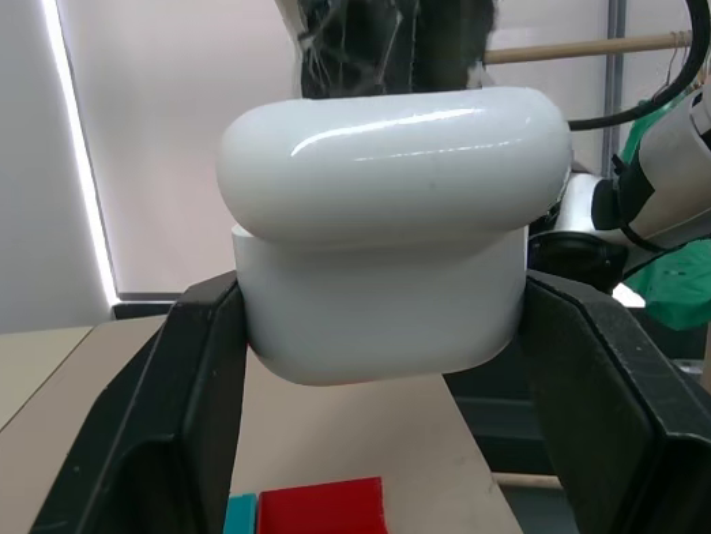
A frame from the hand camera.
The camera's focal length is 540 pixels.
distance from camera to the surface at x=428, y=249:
88 mm
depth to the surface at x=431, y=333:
94 mm
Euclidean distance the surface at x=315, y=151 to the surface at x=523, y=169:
28 mm
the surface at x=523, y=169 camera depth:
74 mm
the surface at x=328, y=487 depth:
305 mm
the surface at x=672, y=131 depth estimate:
290 mm
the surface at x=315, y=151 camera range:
72 mm
